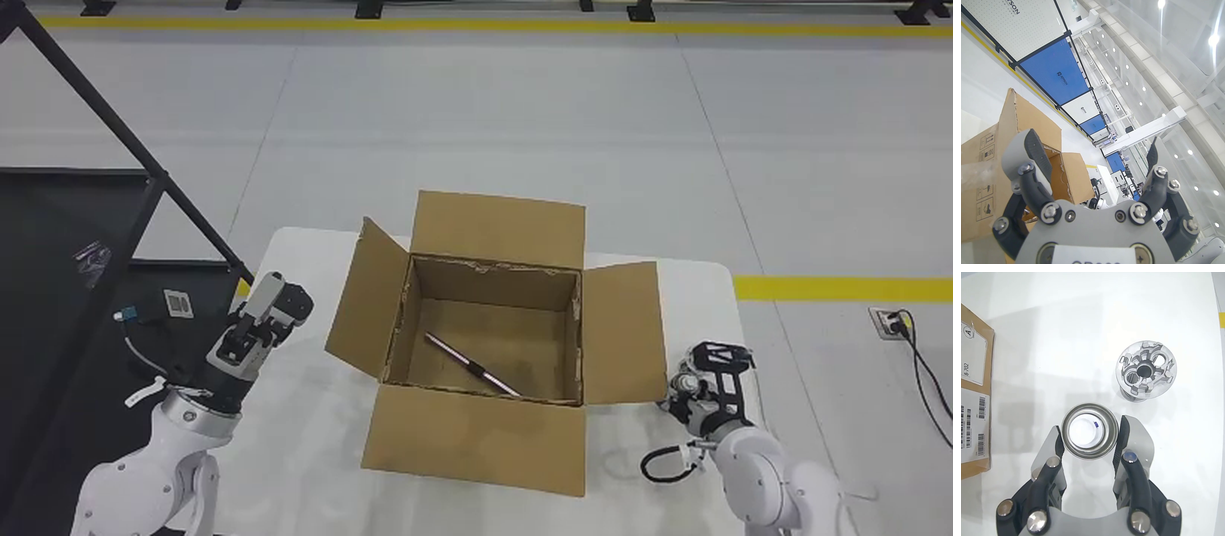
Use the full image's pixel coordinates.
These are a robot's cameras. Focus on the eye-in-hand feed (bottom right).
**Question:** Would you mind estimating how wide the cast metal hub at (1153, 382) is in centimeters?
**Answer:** 5.8

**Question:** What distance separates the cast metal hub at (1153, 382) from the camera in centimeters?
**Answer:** 13.4

